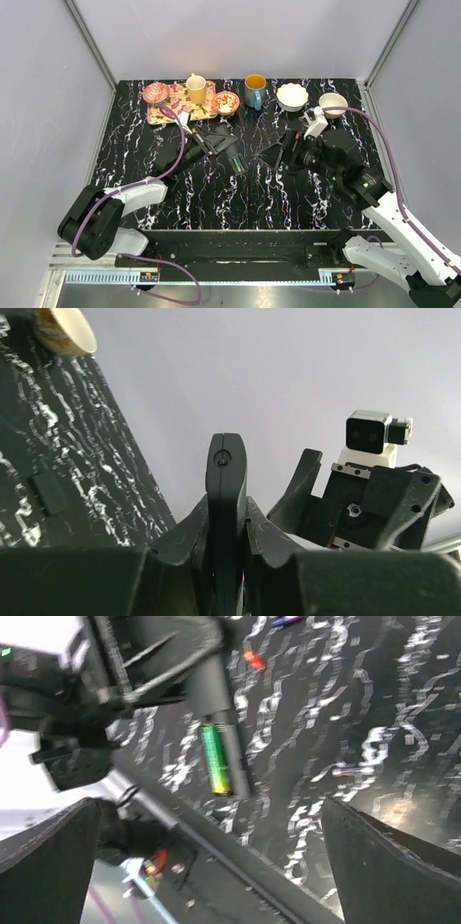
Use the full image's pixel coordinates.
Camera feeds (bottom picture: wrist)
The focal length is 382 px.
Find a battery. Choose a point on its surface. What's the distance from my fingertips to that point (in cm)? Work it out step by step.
Where the fingertips would meet: at (212, 808), depth ≈ 14.9 cm
Battery: at (214, 758), depth ≈ 23.9 cm
Forward = object depth - fingertip depth = 23.9 - 14.9 = 9.0 cm
Right of the fingertips ≈ 0.0 cm
Down from the fingertips ≈ -1.9 cm
Total distance = √(forward² + right² + down²) = √(9.0² + 0.0² + (-1.9)²) = 9.2 cm
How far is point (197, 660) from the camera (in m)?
0.22
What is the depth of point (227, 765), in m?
0.23
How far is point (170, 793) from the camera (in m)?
0.64
